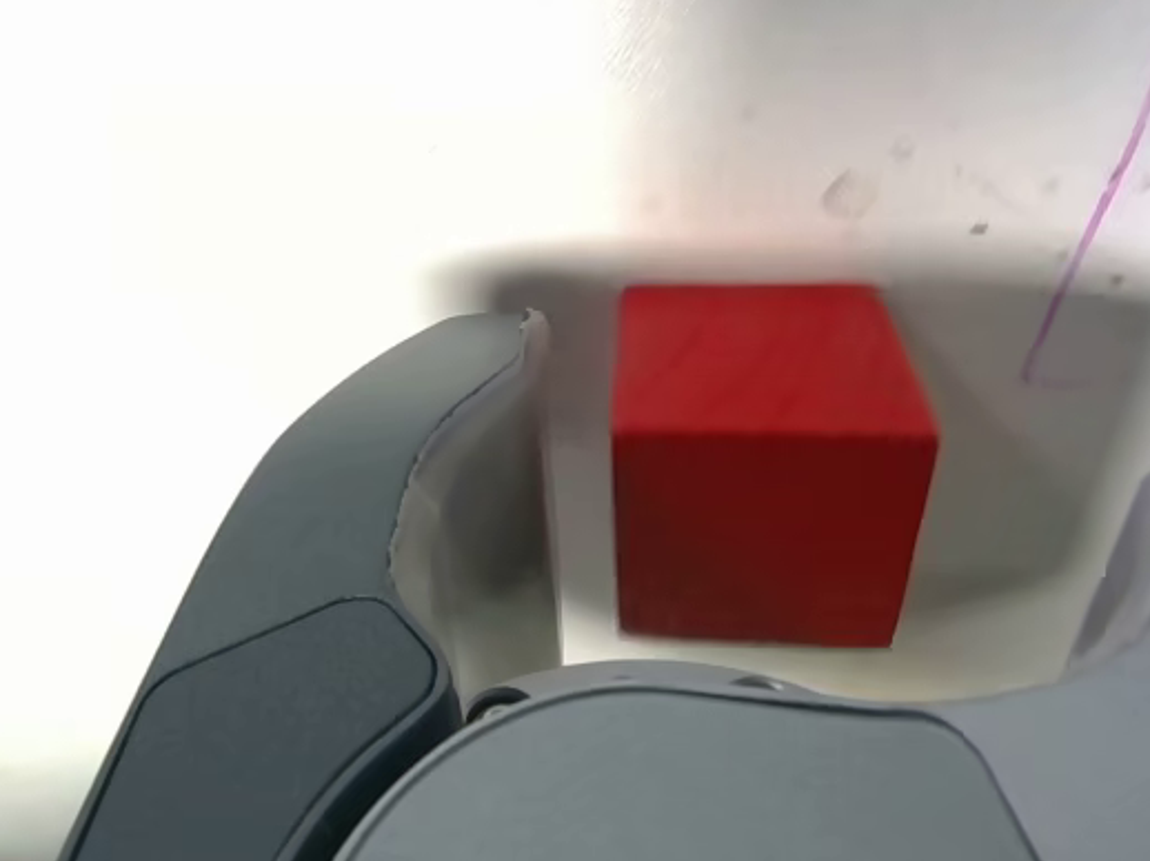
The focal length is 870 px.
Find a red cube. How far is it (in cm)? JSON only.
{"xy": [771, 416], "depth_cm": 10.8}
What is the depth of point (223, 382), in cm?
16.3
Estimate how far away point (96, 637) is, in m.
0.217
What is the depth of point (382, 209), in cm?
13.8
